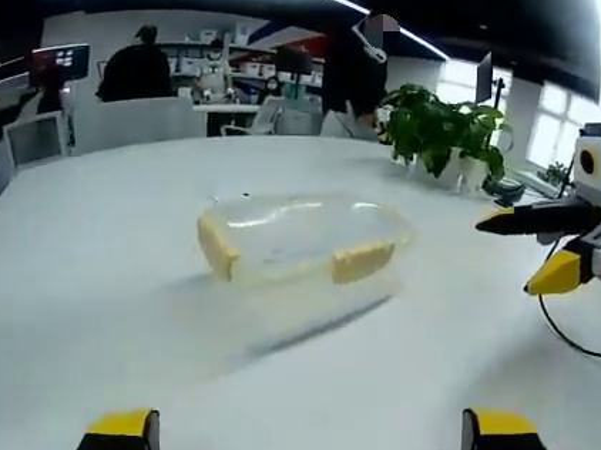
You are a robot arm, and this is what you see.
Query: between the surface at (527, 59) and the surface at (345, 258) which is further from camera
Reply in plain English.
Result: Looks like the surface at (527, 59).
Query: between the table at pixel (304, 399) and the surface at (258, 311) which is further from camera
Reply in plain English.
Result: Looks like the surface at (258, 311).
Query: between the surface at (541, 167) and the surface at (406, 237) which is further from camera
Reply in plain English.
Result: Looks like the surface at (541, 167).
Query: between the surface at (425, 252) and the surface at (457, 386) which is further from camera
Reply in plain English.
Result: Looks like the surface at (425, 252).
